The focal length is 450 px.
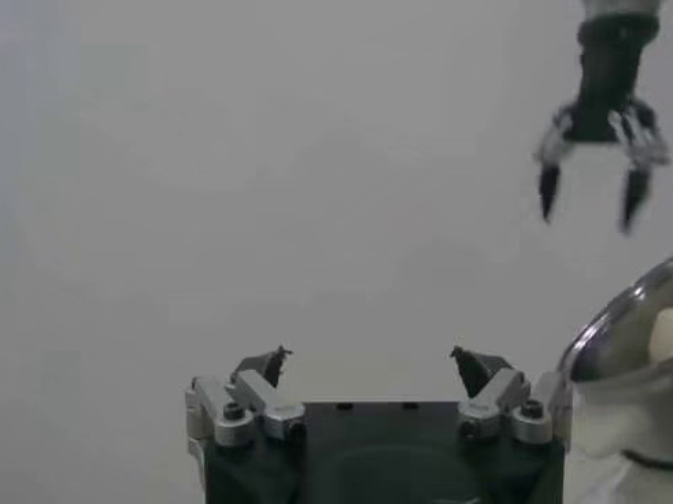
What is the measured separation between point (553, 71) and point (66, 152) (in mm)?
854

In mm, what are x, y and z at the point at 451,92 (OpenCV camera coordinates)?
(201, -278, 781)

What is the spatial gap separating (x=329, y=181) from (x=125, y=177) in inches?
13.24

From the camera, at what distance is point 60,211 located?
0.74 metres

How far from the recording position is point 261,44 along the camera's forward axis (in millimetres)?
804

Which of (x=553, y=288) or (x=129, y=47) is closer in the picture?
(x=553, y=288)

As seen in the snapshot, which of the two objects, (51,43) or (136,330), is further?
(51,43)

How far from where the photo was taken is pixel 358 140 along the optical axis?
2.487ft

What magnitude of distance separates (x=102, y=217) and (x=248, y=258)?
250 millimetres

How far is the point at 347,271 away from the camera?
706 millimetres

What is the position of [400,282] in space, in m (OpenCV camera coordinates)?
(0.100, 0.048, 0.700)

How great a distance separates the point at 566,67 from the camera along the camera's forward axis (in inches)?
31.42

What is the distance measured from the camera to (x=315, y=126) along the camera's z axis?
2.506 ft

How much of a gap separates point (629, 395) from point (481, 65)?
2.198ft

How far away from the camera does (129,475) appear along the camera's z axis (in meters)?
0.65

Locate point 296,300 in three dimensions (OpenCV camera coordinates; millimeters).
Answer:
(-61, 75, 698)

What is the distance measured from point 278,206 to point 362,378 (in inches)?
11.82

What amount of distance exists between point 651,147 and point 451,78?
47.8 cm

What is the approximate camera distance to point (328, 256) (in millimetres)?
713

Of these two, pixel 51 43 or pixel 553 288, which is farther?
pixel 51 43

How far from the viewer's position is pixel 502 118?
0.77m
